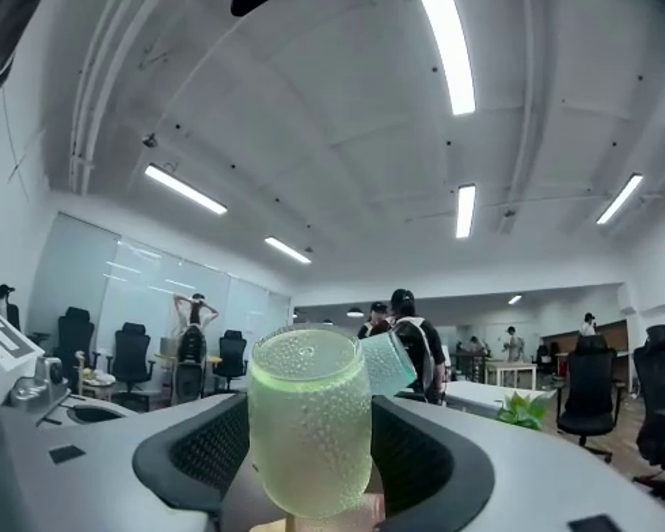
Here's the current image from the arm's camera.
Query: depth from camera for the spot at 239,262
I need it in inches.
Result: 164.2 in
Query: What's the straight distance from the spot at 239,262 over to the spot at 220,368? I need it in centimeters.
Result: 222.4 cm
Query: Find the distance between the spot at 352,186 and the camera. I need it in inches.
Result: 136.5 in
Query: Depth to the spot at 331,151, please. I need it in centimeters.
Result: 283.7 cm
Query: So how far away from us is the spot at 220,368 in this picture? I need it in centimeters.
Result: 287.4 cm
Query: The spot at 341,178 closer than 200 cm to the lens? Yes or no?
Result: no
